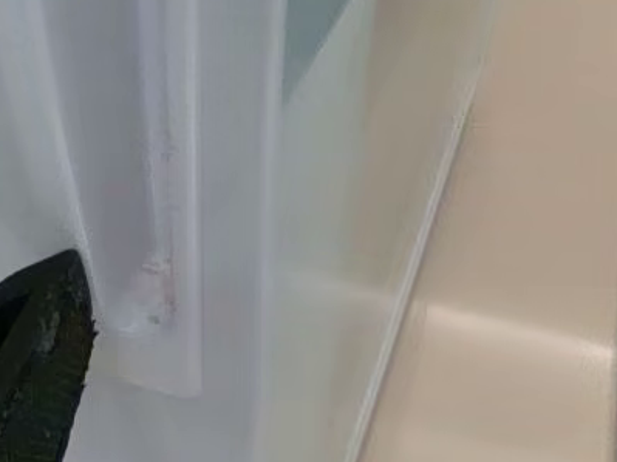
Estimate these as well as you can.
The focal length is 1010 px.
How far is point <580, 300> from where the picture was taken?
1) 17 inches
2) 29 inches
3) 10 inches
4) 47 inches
1)

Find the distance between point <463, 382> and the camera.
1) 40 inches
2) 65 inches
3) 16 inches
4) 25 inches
3)

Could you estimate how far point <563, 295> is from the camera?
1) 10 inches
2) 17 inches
2)

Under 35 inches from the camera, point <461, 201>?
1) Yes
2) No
1)

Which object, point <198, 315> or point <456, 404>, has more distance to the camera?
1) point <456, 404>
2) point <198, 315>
1)

